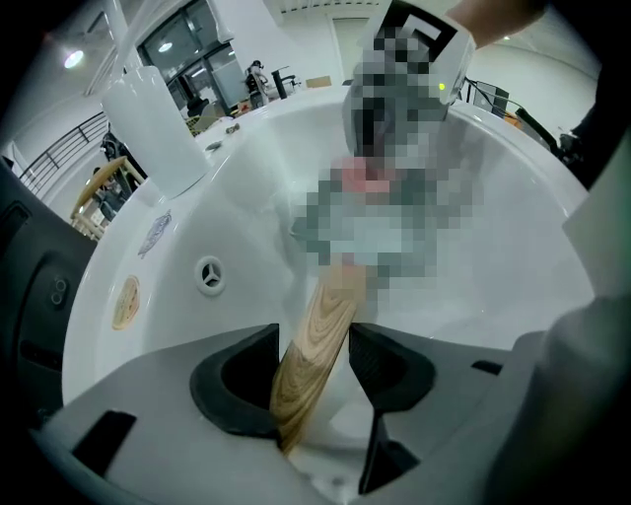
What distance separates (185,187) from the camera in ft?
0.32

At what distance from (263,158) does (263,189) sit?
62 millimetres

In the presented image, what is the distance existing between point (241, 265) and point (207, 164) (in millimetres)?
105

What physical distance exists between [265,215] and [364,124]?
16.7cm

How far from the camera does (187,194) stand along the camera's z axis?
0.314 ft

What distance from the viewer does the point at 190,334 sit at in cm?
6.4

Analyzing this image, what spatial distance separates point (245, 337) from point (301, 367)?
3.9cm

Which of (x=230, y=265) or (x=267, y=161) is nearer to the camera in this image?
(x=230, y=265)

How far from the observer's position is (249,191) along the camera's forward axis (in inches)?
6.07

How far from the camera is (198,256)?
0.08 m

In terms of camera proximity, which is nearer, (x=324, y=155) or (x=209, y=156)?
(x=209, y=156)

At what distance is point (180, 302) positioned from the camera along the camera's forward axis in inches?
2.56

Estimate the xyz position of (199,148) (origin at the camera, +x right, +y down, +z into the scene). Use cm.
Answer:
(-11.0, -9.8, 10.2)

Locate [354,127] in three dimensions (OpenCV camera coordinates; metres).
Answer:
(0.047, -0.151, 0.147)

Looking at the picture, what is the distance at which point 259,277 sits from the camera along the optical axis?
14.1 cm

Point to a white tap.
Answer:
(159, 129)

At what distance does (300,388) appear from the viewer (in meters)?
0.07

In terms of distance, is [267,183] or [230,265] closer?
[230,265]
